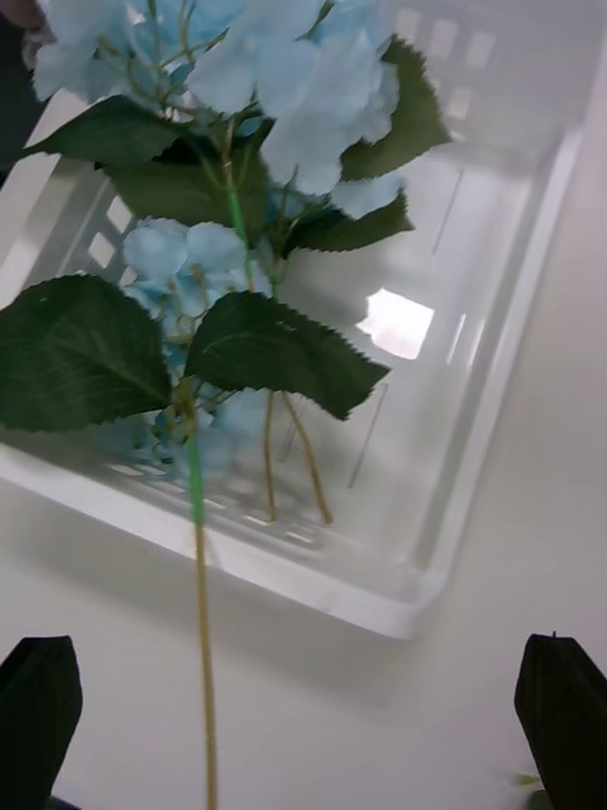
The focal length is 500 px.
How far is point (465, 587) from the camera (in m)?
0.318
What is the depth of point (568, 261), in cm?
36.4
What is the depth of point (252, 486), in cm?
32.6
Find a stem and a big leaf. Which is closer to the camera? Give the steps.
Stem: at (300, 428), depth ≈ 33.2 cm
Big leaf: at (119, 130), depth ≈ 24.9 cm
Comparison: 24.9 < 33.2
Answer: big leaf
